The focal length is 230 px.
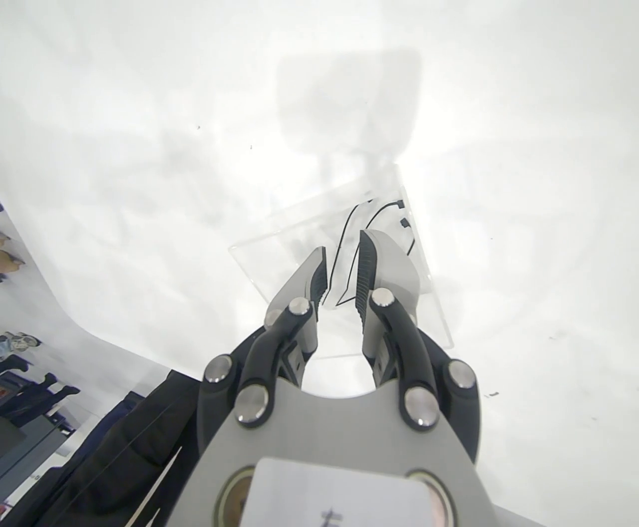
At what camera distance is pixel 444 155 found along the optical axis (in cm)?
11.2

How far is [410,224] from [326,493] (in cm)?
11.7

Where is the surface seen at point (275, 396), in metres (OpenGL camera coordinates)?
(-0.018, -0.041, -0.061)

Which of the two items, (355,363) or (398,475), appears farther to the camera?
(355,363)

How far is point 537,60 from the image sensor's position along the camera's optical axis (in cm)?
8.9

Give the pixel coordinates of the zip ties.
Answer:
[343,231]

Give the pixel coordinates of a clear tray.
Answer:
[289,234]

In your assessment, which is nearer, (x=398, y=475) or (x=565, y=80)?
(x=398, y=475)

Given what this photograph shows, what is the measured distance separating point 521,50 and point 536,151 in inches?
1.65

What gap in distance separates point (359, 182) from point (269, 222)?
0.067m

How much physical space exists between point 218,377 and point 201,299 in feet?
0.554

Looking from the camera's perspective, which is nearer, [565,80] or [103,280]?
[565,80]

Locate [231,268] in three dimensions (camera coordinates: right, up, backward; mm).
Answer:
(-87, -18, -180)

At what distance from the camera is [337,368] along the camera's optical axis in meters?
0.218

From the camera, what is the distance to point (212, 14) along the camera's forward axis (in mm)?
103

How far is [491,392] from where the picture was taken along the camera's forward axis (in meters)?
0.187

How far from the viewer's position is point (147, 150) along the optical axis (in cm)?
14.4

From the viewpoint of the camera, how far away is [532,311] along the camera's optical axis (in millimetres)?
143

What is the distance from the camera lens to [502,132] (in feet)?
0.336
